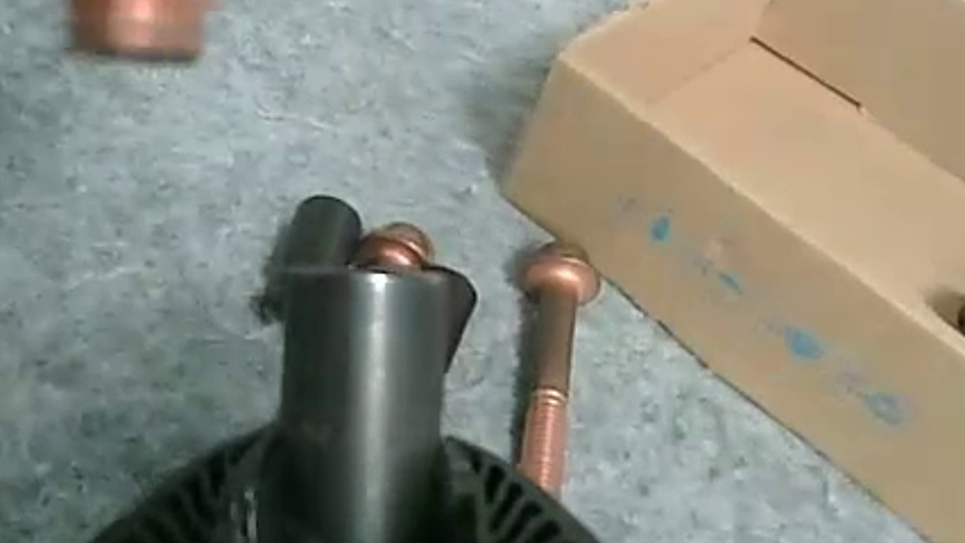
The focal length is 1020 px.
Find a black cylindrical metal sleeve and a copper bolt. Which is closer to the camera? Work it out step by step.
Black cylindrical metal sleeve: pixel (356, 467), depth ≈ 11.6 cm
Copper bolt: pixel (558, 277), depth ≈ 25.2 cm
Comparison: 11.6 < 25.2
Closer to the camera: black cylindrical metal sleeve
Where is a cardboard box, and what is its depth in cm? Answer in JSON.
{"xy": [800, 150], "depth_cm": 33.4}
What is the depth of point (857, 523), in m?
0.237
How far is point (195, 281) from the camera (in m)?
0.240
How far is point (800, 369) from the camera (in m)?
0.240
